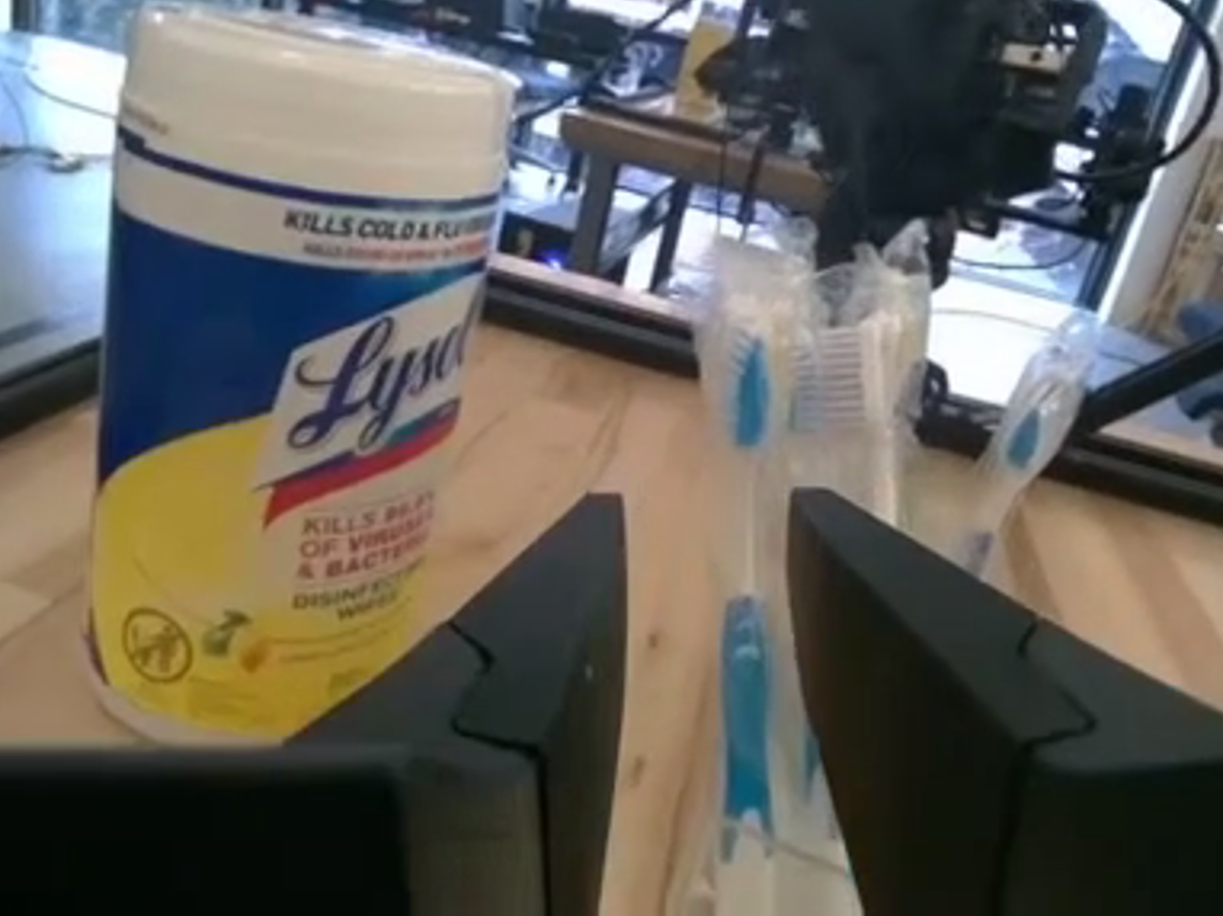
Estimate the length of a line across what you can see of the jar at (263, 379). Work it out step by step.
Real size ≈ 10.0 cm
Edges: (102, 362), (462, 401)
Size in the image = √((462 - 102)² + (401 - 362)²) = 362 px
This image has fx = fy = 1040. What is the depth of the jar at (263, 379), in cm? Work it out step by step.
Distance from the camera = focal length · real size / size in the image = 1040 · 10.0 / 362 = 28.7 cm
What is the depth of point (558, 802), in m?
0.06
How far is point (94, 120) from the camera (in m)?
4.32
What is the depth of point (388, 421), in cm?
29.1
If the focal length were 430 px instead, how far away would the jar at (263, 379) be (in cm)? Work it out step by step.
Distance from the camera = focal length · real size / size in the image = 430 · 10.0 / 362 = 11.9 cm
